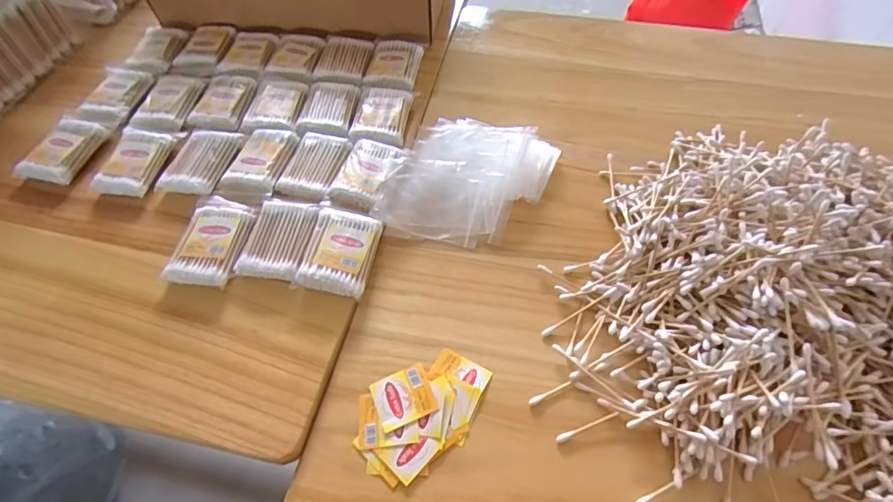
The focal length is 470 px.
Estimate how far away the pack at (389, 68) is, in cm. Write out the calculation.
Edge pixels: (401, 41), (387, 87)
Physical size ≈ 5.8 cm
Apparent size = √((401 − 387)² + (87 − 41)²) = 48 px
Depth = focal length × physical size / apparent size = 470 × 5.8 / 48 = 56.8 cm
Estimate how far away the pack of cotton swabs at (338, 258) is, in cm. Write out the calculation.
Edge pixels: (351, 212), (326, 292)
Physical size ≈ 7.2 cm
Apparent size = √((351 − 326)² + (292 − 212)²) = 84 px
Depth = focal length × physical size / apparent size = 470 × 7.2 / 84 = 40.3 cm
